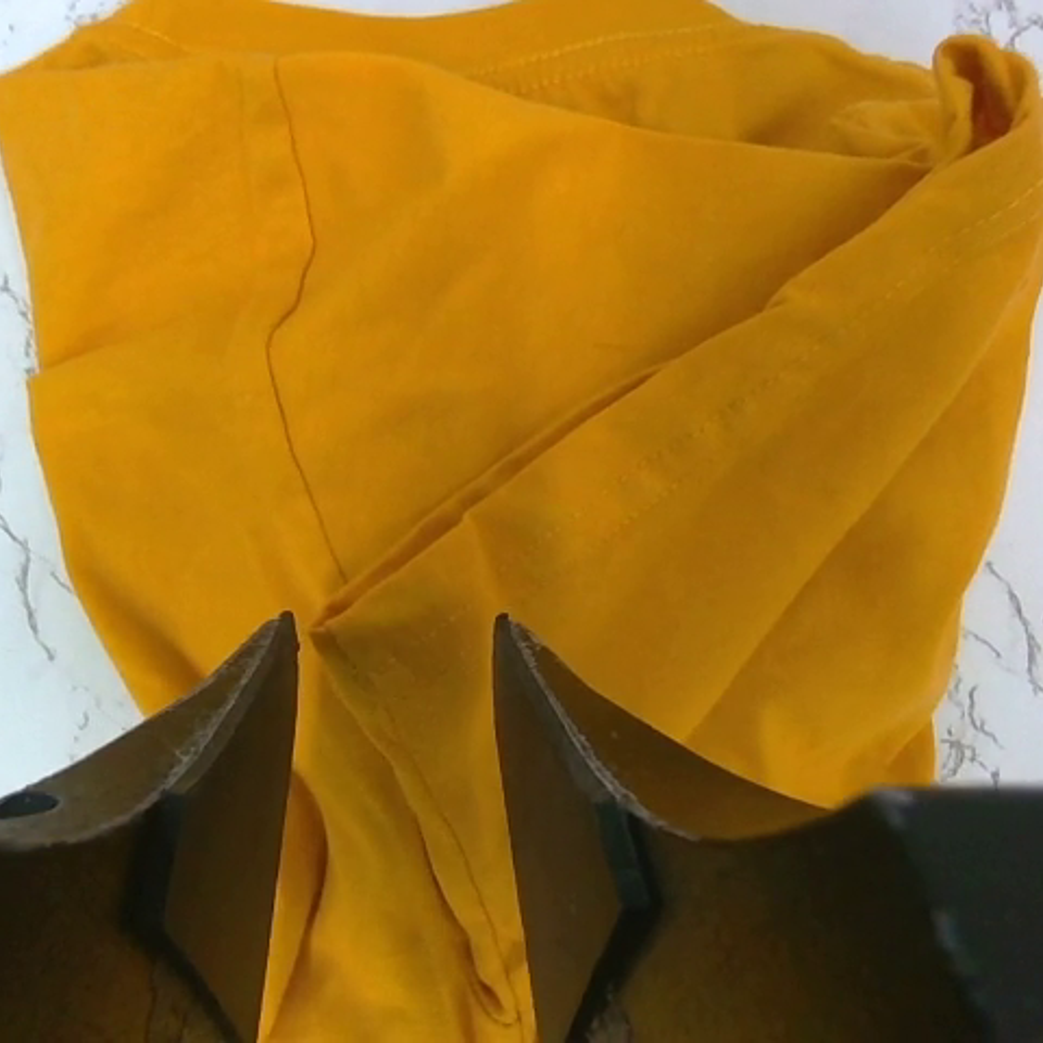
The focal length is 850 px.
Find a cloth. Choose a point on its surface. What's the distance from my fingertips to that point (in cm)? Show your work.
Where the fingertips would meet: at (393, 642), depth: about 14.9 cm
Cloth: at (598, 320), depth: about 18.2 cm
Ahead = object depth - fingertip depth = 18.2 - 14.9 = 3.3 cm
Right of the fingertips: about 4.4 cm
Down from the fingertips: about -6.4 cm
Straight-line distance = sqrt(ahead^2 + right^2 + down^2) = sqrt(3.3^2 + 4.4^2 + (-6.4)^2) = 8.4 cm
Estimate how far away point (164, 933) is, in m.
0.07
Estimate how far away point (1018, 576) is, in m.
0.19
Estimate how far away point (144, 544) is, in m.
0.19
